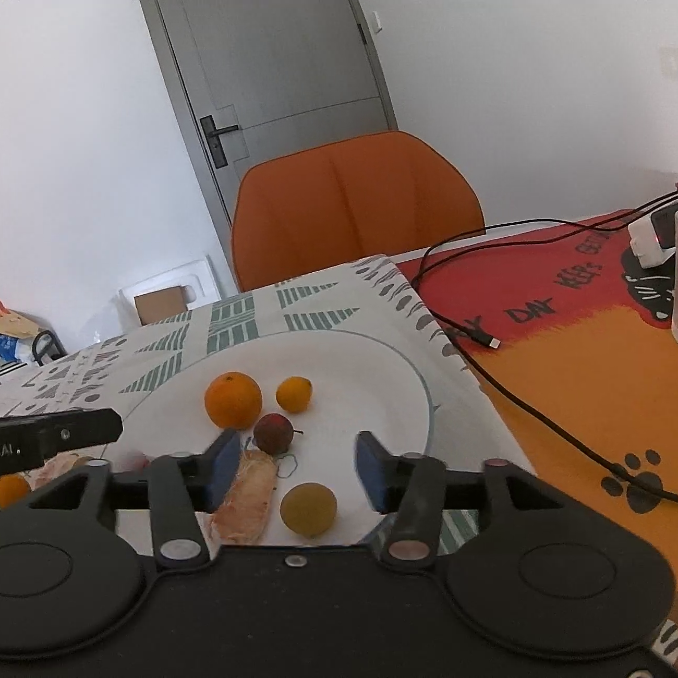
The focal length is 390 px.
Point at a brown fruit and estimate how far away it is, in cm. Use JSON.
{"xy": [273, 433], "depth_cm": 23.2}
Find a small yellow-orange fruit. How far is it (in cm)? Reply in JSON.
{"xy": [294, 394], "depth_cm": 25.9}
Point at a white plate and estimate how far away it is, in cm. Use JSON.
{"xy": [368, 360], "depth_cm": 25.2}
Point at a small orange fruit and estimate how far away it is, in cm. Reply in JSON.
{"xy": [11, 491], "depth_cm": 24.4}
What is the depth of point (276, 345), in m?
0.300
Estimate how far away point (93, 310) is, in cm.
174.6
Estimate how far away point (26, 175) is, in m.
1.394
